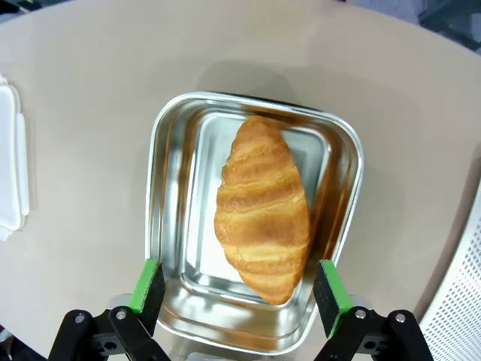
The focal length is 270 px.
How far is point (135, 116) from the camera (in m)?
0.214
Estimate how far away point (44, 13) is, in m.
0.200
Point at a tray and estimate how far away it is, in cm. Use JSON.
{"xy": [209, 307], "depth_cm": 22.6}
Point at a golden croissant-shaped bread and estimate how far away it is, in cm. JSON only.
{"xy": [261, 222], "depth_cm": 17.2}
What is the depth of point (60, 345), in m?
0.071
